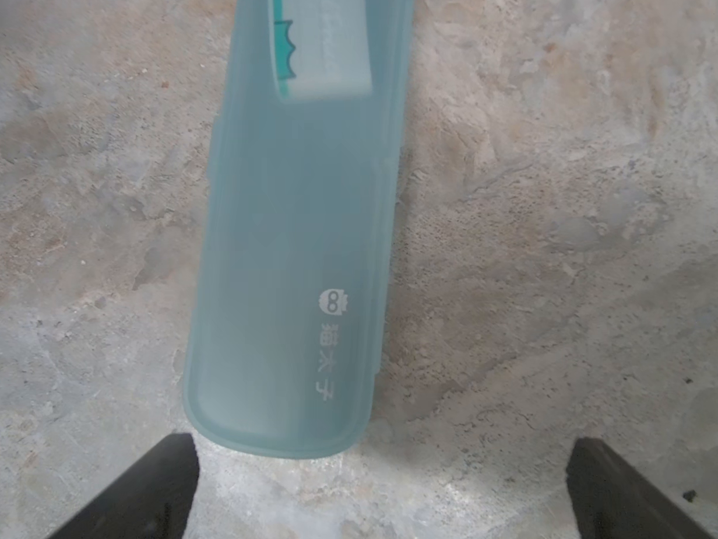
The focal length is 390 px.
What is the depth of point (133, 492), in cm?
7.2
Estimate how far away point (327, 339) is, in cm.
15.9
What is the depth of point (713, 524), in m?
0.155
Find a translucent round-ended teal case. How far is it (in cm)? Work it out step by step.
Position in the image: (306, 137)
Endpoints: (208, 164), (395, 185)
Apparent size = √((395 - 208)² + (185 - 164)²) = 188 px
True size ≈ 8.4 cm
Distance from the camera = focal length × true size / apparent size = 390 × 8.4 / 188 = 17.4 cm
